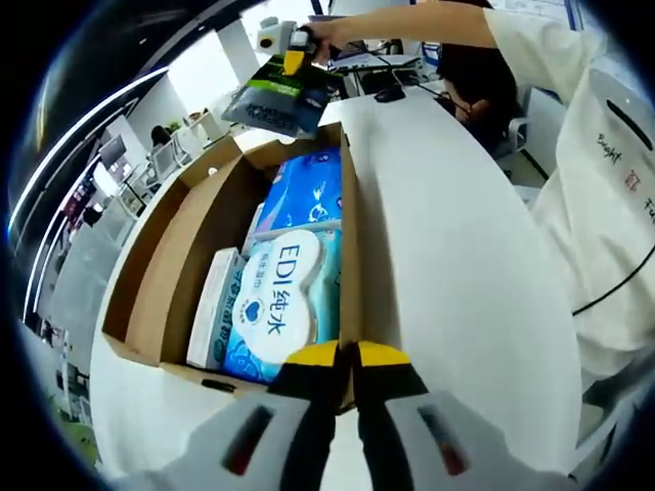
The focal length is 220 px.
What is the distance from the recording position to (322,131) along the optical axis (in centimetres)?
25.0

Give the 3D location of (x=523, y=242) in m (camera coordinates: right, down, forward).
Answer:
(0.205, -0.006, 0.182)

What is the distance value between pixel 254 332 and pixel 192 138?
419.9cm

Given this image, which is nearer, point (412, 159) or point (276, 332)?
point (276, 332)

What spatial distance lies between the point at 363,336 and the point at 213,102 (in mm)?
5188

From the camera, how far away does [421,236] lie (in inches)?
8.84

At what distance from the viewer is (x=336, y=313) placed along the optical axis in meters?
0.15

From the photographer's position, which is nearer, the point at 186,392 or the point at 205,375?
the point at 205,375

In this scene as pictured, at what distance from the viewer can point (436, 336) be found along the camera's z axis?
16.3 centimetres

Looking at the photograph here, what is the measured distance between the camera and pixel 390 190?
27.7cm

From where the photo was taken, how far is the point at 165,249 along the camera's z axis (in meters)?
0.21

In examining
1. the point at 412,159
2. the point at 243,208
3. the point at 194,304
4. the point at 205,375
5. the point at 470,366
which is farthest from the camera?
the point at 412,159

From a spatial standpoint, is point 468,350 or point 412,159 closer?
point 468,350

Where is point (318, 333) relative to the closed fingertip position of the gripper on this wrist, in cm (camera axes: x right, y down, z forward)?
(-1.4, 0.6, 0.9)

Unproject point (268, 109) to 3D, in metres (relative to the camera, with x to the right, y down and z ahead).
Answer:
(-0.087, -0.161, 0.203)

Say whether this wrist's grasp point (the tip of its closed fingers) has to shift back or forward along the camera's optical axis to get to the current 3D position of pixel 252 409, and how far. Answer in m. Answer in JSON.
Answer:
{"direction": "back", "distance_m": 0.074}

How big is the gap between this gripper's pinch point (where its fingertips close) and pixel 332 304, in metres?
0.03

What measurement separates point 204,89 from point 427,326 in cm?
546.5

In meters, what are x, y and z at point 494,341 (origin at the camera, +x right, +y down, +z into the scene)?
(0.133, 0.082, 0.142)

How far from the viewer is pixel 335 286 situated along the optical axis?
0.518ft

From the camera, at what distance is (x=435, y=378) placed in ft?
0.47

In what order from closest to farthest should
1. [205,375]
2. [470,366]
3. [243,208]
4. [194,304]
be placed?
[205,375], [470,366], [194,304], [243,208]

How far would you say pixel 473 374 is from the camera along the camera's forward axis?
133 millimetres

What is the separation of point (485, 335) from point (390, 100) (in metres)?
0.59

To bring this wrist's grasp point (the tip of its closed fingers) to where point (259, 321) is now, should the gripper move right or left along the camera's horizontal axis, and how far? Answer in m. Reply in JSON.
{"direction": "left", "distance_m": 0.057}

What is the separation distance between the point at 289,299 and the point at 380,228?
0.462ft

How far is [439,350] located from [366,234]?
146 mm
